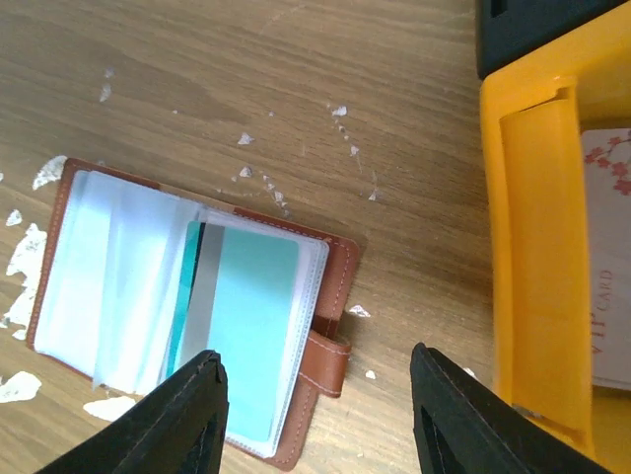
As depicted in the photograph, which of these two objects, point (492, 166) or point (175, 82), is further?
point (175, 82)

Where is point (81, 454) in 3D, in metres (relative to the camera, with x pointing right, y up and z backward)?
(-0.033, -0.031, -0.054)

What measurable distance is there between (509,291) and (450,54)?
9.9cm

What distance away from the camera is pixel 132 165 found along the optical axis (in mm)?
193

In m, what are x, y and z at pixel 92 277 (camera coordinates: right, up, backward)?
(-0.109, -0.019, -0.186)

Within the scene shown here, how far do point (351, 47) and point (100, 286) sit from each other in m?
0.160

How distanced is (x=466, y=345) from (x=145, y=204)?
15.3 cm

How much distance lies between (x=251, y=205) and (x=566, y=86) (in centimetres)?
12.4

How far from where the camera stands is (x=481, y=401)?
0.217 feet

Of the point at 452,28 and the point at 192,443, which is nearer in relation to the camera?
the point at 192,443

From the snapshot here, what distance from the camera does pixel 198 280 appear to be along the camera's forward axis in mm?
168

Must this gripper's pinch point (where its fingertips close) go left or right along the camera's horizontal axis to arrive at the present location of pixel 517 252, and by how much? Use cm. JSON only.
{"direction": "right", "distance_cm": 5.9}

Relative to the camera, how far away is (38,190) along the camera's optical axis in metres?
0.208

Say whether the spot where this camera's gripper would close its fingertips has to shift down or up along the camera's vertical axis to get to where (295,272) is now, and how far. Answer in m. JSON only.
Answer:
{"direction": "up", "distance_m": 0.020}

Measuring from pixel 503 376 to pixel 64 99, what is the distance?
0.792ft

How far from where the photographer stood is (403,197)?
0.159m

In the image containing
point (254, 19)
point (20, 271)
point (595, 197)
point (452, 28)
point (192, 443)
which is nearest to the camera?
point (192, 443)

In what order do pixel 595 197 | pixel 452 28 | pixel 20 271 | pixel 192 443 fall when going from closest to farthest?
pixel 192 443
pixel 595 197
pixel 452 28
pixel 20 271

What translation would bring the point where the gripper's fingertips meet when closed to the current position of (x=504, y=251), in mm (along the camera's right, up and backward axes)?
(57, 29, -22)

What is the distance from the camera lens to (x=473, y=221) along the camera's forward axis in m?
0.152

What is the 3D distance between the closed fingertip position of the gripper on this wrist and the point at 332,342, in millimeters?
54

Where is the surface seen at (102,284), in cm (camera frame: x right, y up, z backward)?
(-10.3, -2.2, -18.4)

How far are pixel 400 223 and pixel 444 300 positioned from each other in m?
0.035

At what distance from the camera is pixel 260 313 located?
15.8cm

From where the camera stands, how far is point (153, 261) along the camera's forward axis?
17.7 cm

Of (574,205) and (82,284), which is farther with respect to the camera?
(82,284)

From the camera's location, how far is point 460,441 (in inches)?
2.79
